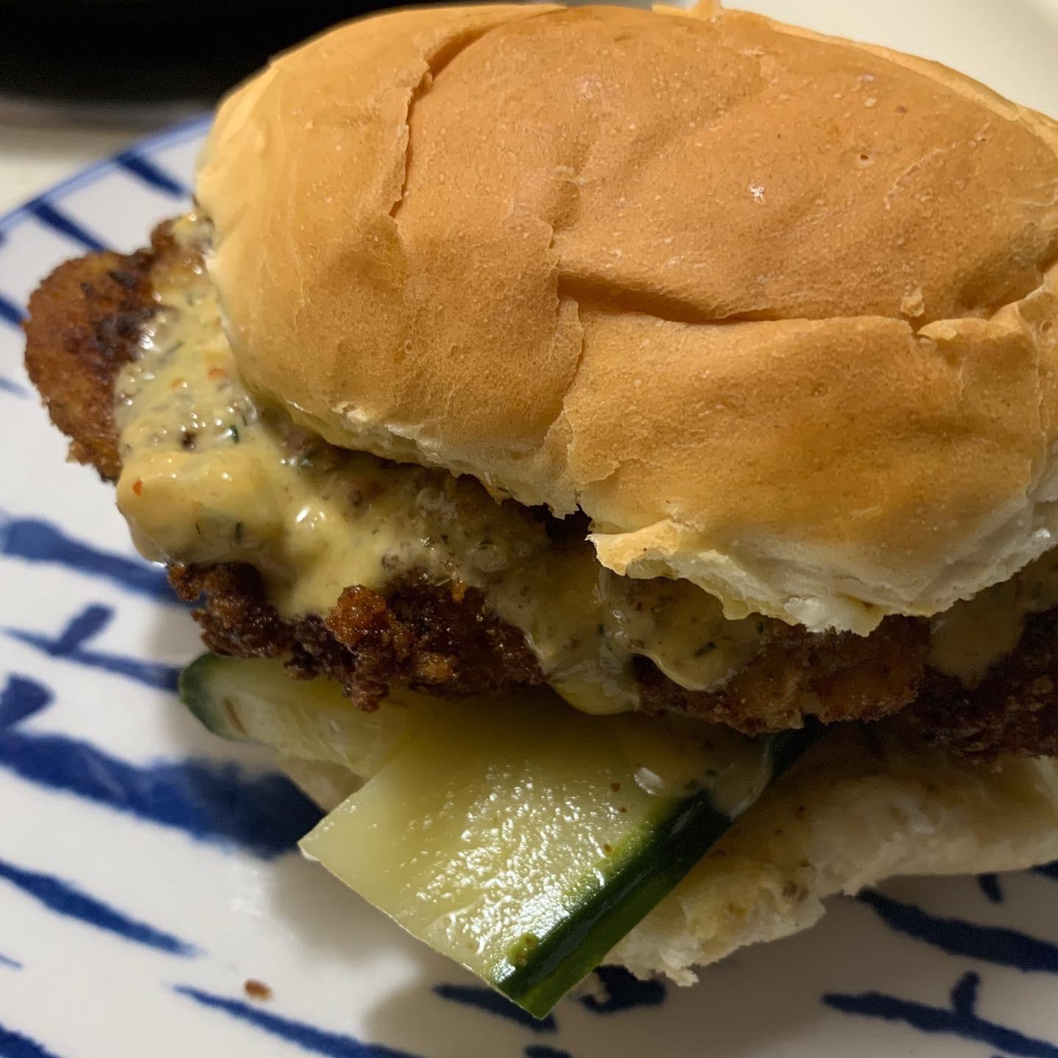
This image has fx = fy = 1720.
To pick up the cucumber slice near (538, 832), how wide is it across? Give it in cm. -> 2.7 cm
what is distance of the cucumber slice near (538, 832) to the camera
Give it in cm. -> 16.0 cm
